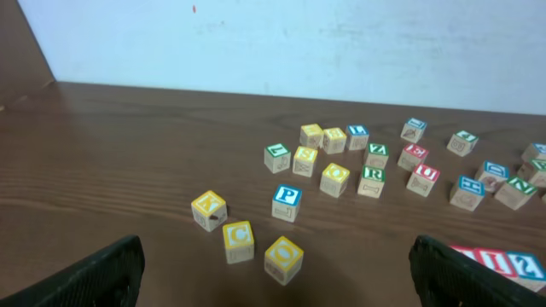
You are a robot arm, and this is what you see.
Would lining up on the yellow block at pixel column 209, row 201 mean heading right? No
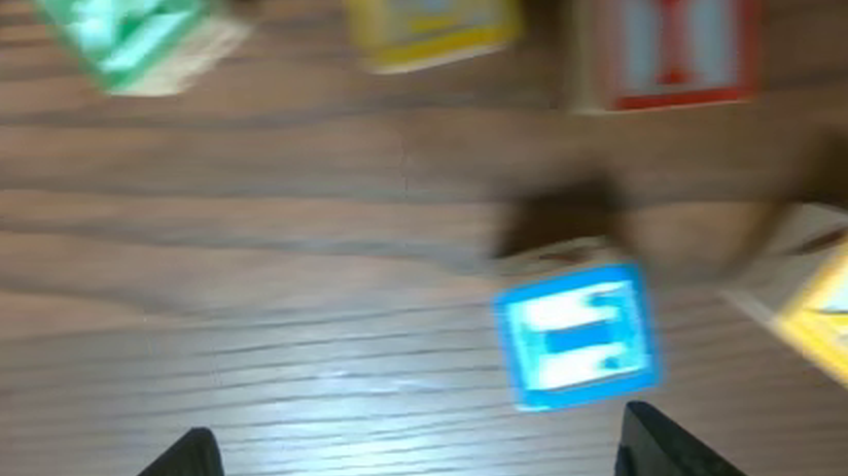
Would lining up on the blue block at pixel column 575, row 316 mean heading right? Yes
